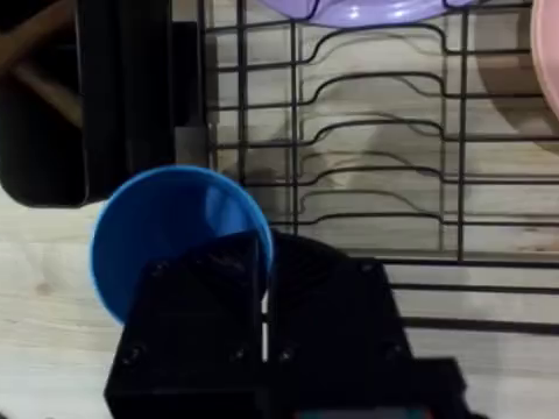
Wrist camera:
The distance between the lens and pixel (427,42) is twelve inches.
The camera depth at pixel (89,70) is eight inches.
The range from the camera to pixel (354,185) is twelve inches.
